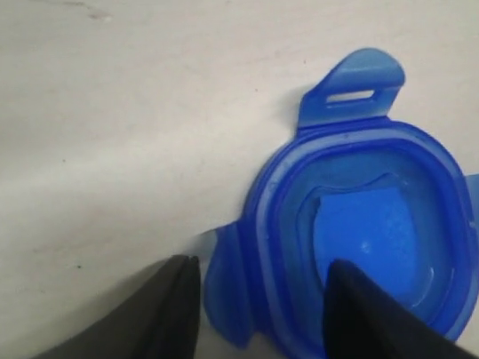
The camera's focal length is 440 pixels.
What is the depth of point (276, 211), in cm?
13.0
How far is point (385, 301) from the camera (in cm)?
9.2
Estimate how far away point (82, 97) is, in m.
0.12
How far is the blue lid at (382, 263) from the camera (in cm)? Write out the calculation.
Real size ≈ 8.5 cm
Opposite edges: (268, 161), (459, 332)
Apparent size = √((459 − 268)² + (332 − 161)²) = 256 px
Depth = focal length × real size ÷ apparent size = 440 × 8.5 ÷ 256 = 14.6 cm
